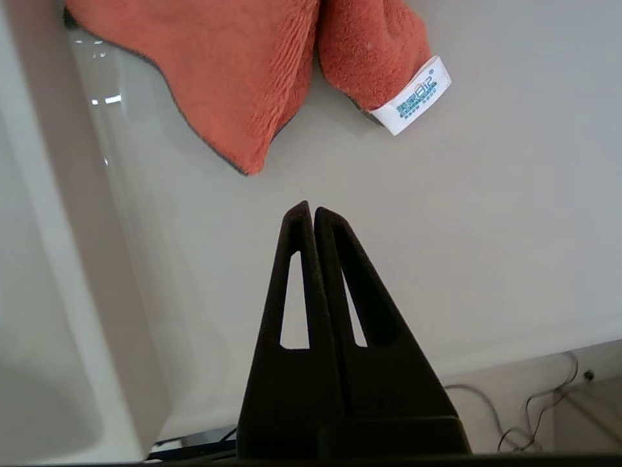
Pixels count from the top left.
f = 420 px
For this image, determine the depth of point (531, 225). I'd say 27.2 cm.
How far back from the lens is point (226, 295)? It's roughly 26.1 cm from the lens.
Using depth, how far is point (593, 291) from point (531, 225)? 6.7 cm
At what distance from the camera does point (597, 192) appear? Estimated at 27.2 cm.
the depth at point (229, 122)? Approximately 18.5 cm.
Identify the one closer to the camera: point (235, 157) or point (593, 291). Point (235, 157) is closer to the camera.
